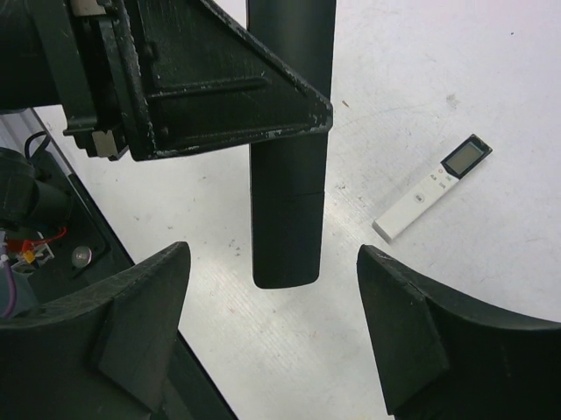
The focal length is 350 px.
max dimension of the white remote	15.3 centimeters.
the white remote grasp width	2.7 centimeters.
